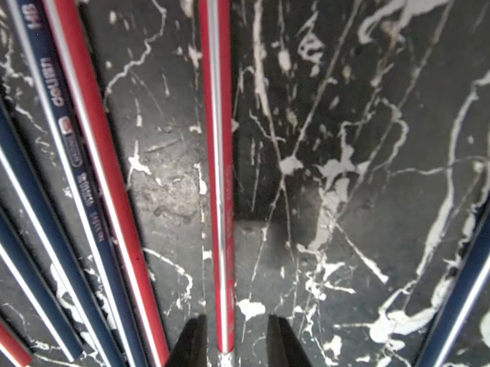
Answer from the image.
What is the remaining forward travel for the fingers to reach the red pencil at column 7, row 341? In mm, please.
25
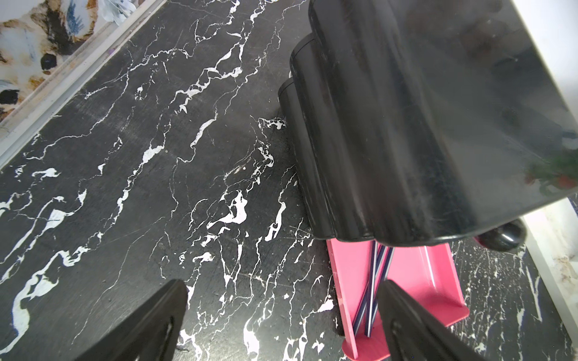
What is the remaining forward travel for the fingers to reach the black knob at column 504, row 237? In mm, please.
49
